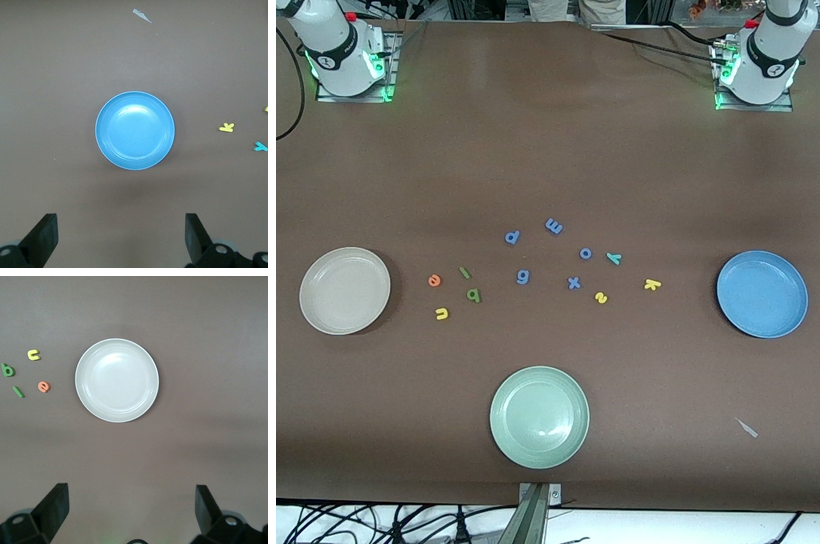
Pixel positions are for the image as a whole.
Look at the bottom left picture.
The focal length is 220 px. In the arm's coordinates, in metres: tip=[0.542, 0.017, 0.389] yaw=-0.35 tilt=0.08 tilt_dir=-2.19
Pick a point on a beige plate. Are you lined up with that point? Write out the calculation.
Beige plate: at (117, 380)
Where the gripper would land: (145, 405)
Offset right in the picture ≈ -0.069 m
Offset up in the picture ≈ 0.062 m
Picture right, in the arm's axes = (cos(yaw), sin(yaw)) = (cos(-0.35), sin(-0.35)) = (0.939, -0.343)
Picture up, in the arm's axes = (-sin(yaw), cos(yaw)) = (0.343, 0.939)
Move = offset right × picture right + offset up × picture up = -0.069 × (0.939, -0.343) + 0.062 × (0.343, 0.939) = (-0.044, 0.082) m
Goal = tip + move = (0.542, 0.017) + (-0.044, 0.082) = (0.498, 0.099) m
Distance to move = √((-0.044)² + 0.082²) = 0.093 m
Lined up (within 0.02 m)? 0.093 ≥ 0.02, so no
